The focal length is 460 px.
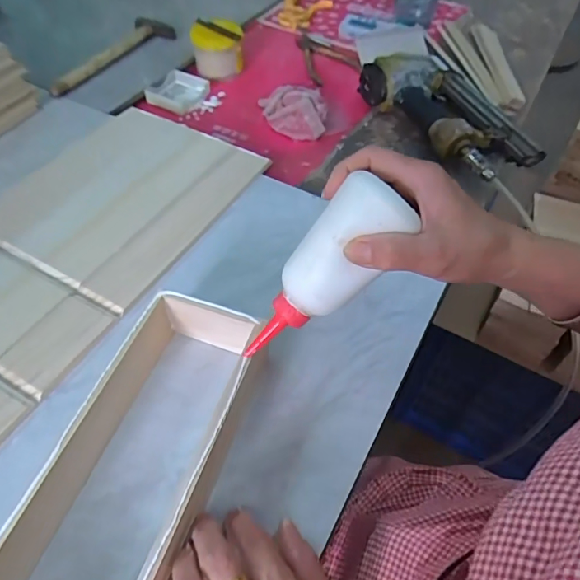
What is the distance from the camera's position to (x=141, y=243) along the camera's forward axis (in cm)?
49.1

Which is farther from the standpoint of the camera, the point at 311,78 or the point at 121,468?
the point at 311,78

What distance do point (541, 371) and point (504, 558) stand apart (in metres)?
0.622

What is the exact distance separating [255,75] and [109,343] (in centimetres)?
54.5

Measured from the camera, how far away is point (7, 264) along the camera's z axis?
468 mm

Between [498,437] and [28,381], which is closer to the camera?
[28,381]

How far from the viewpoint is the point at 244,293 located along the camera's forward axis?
1.540ft

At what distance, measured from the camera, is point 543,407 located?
32.33 inches

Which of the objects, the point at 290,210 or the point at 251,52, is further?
the point at 251,52

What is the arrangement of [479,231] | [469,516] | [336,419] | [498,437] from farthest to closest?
[498,437] > [336,419] > [469,516] > [479,231]

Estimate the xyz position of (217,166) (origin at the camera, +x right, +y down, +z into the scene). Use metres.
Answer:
(-0.091, -0.156, 0.584)

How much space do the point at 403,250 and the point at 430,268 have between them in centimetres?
2.2

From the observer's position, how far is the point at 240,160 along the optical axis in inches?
22.99

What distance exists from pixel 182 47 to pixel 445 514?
29.73 inches

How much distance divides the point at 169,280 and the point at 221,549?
0.269 meters

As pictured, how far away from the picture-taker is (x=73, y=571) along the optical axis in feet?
1.039

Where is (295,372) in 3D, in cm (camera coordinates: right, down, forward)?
(0.5, 7.3, 40.4)

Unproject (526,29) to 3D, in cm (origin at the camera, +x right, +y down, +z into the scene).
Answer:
(46.1, -50.7, 89.5)

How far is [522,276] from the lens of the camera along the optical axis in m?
0.314

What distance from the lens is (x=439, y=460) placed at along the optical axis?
1.020 m

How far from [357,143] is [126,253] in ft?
1.157

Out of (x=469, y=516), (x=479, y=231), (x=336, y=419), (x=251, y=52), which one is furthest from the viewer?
(x=251, y=52)

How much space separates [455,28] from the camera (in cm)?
85.1
